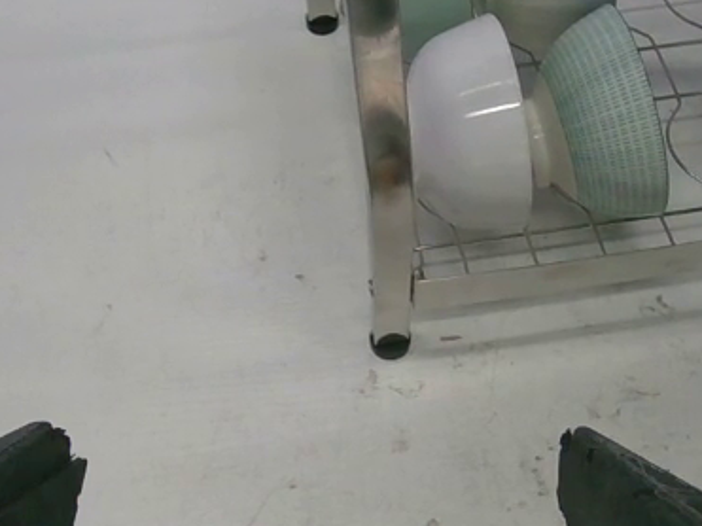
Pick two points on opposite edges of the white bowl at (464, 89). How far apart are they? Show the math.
Real size ≈ 9.8 cm
Edge pixels: (459, 27), (478, 229)
Size in pixels = sqrt((478 - 459)^2 + (229 - 27)^2) = 203 px
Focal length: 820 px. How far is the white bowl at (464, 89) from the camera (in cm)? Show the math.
Depth = focal length * real size / size in pixels = 820 * 9.8 / 203 = 39.6 cm
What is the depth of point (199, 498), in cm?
43.4
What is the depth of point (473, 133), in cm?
38.3
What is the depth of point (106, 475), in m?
0.442
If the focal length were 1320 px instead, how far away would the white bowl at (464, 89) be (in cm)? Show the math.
Depth = focal length * real size / size in pixels = 1320 * 9.8 / 203 = 63.7 cm
